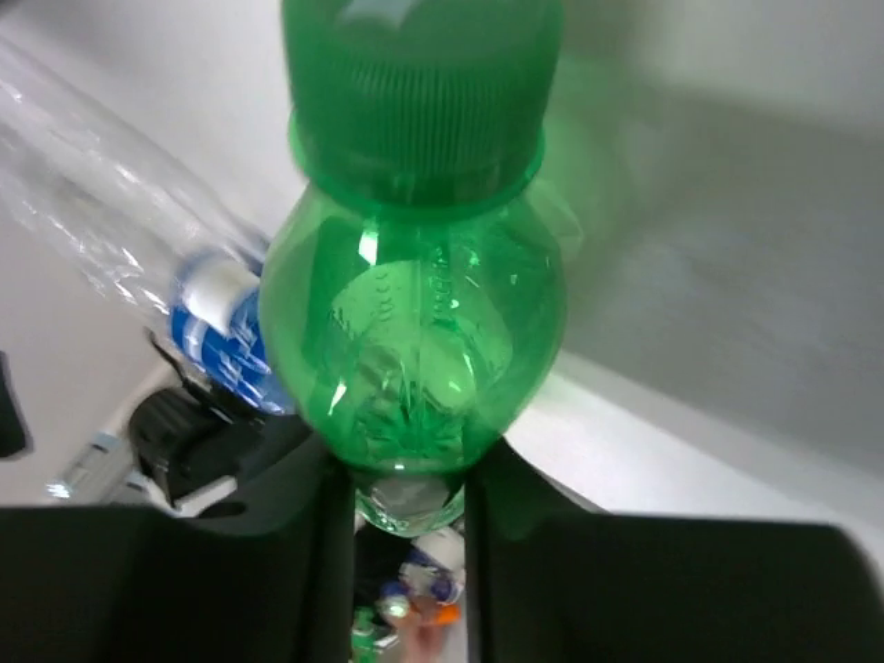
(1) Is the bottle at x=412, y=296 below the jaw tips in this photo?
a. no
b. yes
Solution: a. no
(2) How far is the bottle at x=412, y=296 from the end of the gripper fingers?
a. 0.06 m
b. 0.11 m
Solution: a. 0.06 m
